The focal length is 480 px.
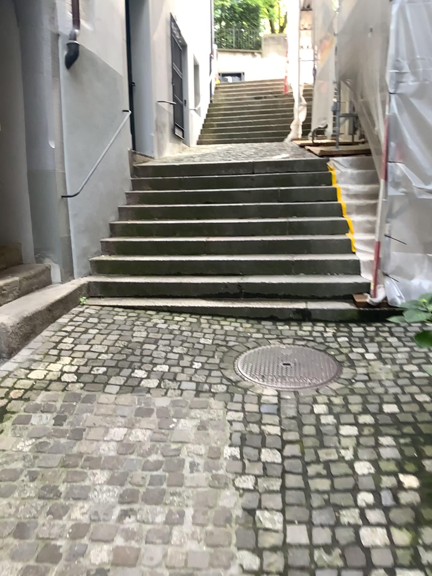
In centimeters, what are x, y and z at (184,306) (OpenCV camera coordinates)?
(-27, 22, 425)

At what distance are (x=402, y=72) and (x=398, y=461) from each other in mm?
3110

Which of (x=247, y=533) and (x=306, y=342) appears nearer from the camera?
(x=247, y=533)

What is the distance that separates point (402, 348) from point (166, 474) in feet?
6.82

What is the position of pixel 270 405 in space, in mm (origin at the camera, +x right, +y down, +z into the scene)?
(321, 720, 2797)

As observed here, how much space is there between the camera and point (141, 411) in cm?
272

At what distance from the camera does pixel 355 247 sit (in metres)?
4.84

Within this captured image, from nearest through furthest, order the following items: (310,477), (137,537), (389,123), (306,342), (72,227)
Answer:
(137,537), (310,477), (306,342), (389,123), (72,227)

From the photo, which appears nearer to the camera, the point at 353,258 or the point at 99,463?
the point at 99,463

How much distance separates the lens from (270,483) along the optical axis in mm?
2152

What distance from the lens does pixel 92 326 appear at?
12.5ft

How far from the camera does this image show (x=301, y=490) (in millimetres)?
2107

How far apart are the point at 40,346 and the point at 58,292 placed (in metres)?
0.74

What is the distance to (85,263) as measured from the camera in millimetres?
4996

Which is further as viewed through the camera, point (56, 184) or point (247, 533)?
point (56, 184)

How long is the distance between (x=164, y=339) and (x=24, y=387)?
1096 mm

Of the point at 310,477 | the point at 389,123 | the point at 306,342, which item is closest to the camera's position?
the point at 310,477

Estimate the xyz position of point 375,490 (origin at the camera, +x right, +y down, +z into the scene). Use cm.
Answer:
(69, 90, 207)

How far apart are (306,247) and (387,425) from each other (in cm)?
266

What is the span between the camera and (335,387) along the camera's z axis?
298 cm

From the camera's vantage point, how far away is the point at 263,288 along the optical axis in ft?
14.7

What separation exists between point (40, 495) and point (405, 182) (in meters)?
3.42

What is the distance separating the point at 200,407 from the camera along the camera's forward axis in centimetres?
277
